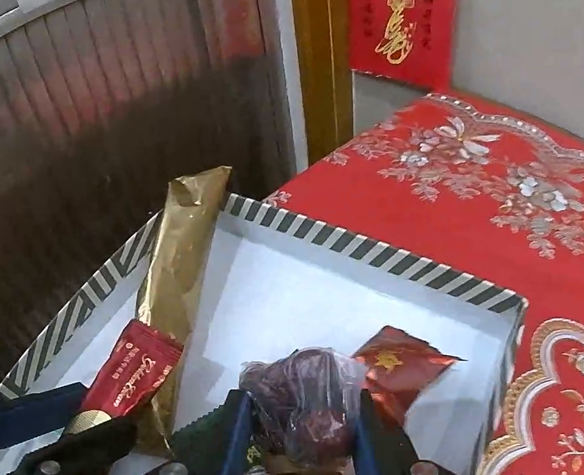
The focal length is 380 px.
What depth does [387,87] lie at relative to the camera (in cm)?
54.7

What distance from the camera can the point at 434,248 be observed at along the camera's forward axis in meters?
0.245

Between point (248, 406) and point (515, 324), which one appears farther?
point (515, 324)

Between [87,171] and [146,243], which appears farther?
[87,171]

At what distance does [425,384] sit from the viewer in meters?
0.150

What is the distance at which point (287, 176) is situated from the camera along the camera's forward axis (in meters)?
0.665

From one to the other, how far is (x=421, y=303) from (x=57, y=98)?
384mm

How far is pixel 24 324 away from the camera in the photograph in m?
0.371

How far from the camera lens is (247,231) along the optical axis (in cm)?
25.2

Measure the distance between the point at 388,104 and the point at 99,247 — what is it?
18.61 inches

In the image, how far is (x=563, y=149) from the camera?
343 millimetres

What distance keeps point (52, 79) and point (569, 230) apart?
0.494 m

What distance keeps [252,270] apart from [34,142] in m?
0.282

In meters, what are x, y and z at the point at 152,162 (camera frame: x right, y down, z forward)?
(-0.174, -0.099, 0.447)

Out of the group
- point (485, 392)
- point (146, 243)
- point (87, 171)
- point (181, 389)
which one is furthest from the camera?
point (87, 171)

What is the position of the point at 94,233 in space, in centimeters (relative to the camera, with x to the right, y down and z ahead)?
(-24.2, -1.3, 41.9)

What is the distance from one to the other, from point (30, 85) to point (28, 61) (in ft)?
0.088

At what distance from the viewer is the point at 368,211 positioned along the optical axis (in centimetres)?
27.8

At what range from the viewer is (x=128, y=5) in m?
0.326

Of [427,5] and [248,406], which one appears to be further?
[427,5]

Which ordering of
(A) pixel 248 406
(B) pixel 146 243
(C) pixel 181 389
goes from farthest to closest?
(B) pixel 146 243 → (C) pixel 181 389 → (A) pixel 248 406

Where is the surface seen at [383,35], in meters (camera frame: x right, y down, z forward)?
(0.129, -0.300, 0.483)

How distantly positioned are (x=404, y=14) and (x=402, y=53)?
0.060m
